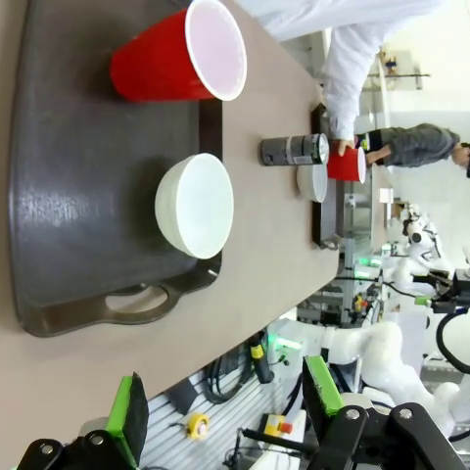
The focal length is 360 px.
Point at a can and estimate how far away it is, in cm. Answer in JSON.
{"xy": [309, 149], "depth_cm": 55.1}
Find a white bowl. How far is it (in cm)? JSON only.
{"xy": [194, 205], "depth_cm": 36.1}
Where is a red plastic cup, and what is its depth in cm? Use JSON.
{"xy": [189, 58], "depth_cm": 24.8}
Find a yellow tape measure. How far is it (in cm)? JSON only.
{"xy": [198, 421], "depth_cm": 72.9}
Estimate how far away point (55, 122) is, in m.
0.272
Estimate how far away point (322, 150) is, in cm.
55.4
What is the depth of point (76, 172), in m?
0.298
